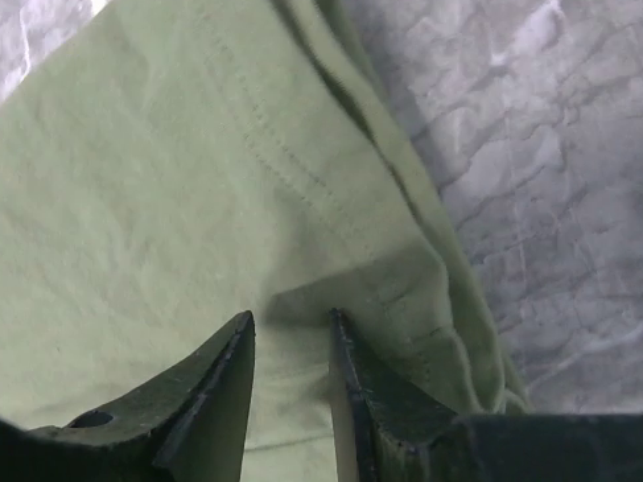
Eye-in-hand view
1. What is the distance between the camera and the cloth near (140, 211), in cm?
16.6 cm.
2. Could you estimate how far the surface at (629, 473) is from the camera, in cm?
3.1 cm.
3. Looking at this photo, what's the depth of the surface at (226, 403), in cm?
10.0 cm.
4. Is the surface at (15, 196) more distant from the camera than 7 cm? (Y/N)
Y.
